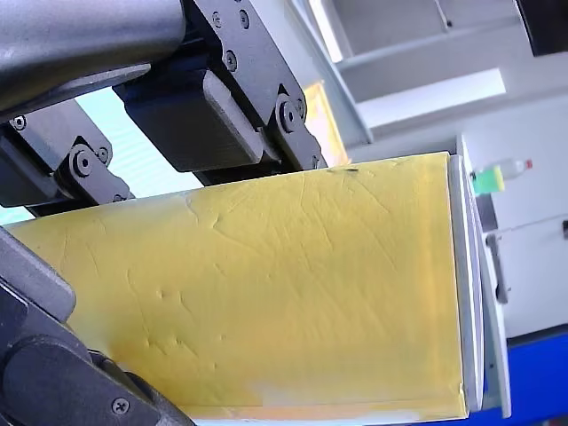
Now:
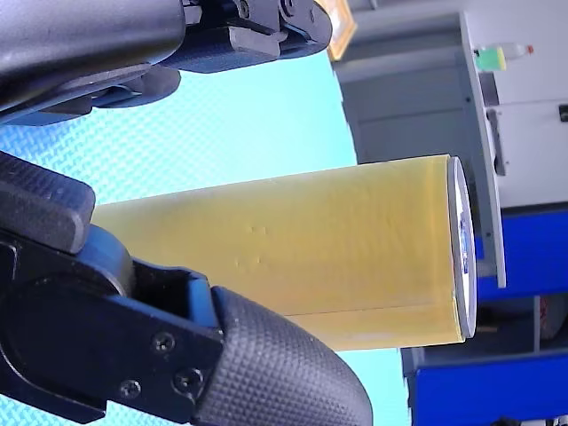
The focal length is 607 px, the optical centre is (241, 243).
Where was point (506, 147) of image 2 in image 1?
[507, 273]
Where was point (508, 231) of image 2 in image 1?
[512, 359]
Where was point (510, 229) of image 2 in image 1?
[515, 357]
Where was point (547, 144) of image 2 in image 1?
[550, 264]
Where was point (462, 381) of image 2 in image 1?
out of view
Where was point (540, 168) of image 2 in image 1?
[543, 290]
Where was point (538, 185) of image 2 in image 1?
[542, 308]
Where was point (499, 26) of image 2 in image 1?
[497, 146]
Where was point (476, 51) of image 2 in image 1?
[472, 173]
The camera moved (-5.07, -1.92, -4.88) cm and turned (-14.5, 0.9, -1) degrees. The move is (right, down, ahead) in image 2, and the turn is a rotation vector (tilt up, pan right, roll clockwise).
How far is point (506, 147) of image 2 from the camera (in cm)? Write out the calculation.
Same point in image 1: (507, 273)
Lens distortion: too large to triangulate
Depth ≈ 247.2 cm
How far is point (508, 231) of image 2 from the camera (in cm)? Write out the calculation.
Same point in image 1: (512, 359)
Lens distortion: too large to triangulate
Depth ≈ 266.6 cm
